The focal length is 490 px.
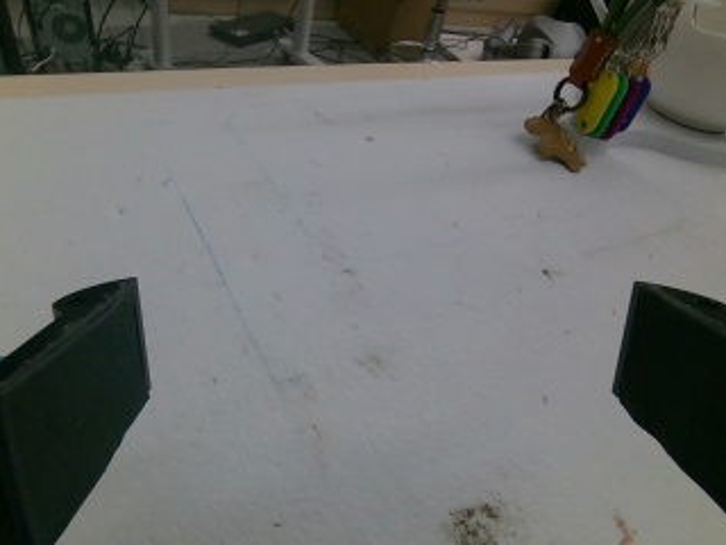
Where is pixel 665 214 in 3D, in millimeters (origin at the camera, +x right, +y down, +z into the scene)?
(214, -41, 362)

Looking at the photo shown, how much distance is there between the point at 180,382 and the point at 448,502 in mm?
107

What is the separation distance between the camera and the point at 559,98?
400 millimetres

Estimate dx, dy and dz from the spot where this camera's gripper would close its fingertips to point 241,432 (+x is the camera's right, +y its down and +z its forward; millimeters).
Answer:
(-46, 50, 62)

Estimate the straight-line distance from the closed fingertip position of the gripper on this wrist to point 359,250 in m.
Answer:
0.151

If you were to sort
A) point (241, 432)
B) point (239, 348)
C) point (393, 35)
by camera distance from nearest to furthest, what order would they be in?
1. point (241, 432)
2. point (239, 348)
3. point (393, 35)

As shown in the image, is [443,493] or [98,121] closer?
[443,493]

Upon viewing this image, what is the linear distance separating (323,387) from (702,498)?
15.3 cm

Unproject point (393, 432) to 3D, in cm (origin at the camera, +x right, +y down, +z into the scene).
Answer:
(1.1, 6.1, 18.9)

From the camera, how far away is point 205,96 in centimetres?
35.6

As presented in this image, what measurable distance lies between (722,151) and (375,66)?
324 millimetres

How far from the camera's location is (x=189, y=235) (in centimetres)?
24.5

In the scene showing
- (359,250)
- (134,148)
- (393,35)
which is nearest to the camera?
(359,250)

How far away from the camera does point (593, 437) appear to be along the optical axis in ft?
0.682

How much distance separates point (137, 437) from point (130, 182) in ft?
0.510

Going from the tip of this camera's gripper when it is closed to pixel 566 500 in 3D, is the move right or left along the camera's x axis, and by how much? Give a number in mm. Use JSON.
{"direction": "right", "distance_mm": 72}

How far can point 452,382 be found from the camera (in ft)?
0.698

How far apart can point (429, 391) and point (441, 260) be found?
87 mm

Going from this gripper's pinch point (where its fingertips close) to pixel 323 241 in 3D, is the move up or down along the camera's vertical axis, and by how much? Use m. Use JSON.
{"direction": "up", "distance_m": 0.024}

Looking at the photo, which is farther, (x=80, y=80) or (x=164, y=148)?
(x=80, y=80)

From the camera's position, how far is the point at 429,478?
0.587ft

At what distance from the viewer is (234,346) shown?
0.663ft

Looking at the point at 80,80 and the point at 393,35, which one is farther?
the point at 393,35

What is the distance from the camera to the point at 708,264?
32.4cm

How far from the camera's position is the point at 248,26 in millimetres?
2118

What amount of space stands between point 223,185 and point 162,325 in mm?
108

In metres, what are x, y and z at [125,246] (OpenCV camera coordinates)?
(-0.114, -0.013, 0.230)
